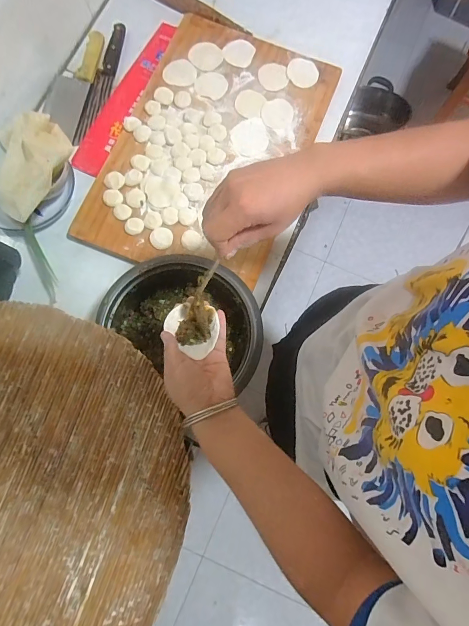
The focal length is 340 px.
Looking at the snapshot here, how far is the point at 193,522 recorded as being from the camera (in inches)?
47.99

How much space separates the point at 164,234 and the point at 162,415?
356mm

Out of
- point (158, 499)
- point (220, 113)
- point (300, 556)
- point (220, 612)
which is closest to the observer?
point (300, 556)

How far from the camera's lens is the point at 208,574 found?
4.021ft

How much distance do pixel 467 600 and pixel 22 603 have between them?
1.557 ft

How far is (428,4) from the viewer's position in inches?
66.83

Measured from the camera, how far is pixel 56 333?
0.48 meters

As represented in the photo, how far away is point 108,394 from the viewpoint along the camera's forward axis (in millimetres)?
455

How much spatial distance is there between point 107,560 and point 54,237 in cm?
56.5

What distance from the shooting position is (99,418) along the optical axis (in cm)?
44.8

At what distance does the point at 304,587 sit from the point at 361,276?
1.28 metres

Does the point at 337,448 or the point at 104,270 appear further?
the point at 104,270

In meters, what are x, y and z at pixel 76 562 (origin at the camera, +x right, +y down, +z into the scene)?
(-0.187, 0.297, 0.411)

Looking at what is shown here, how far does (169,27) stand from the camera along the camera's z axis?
31.97 inches

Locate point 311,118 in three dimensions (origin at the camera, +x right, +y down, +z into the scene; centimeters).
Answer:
(16.7, -41.5, 73.4)

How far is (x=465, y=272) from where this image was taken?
0.24 metres

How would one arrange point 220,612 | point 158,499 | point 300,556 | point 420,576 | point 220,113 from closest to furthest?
point 420,576 < point 300,556 < point 158,499 < point 220,113 < point 220,612

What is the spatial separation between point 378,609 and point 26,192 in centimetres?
73.6

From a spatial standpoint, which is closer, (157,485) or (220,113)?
(157,485)

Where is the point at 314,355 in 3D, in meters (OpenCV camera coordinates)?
(0.113, 0.060, 0.473)

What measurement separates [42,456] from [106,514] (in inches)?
4.34

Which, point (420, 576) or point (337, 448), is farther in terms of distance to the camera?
point (337, 448)

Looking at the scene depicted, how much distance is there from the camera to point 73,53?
2.686 ft
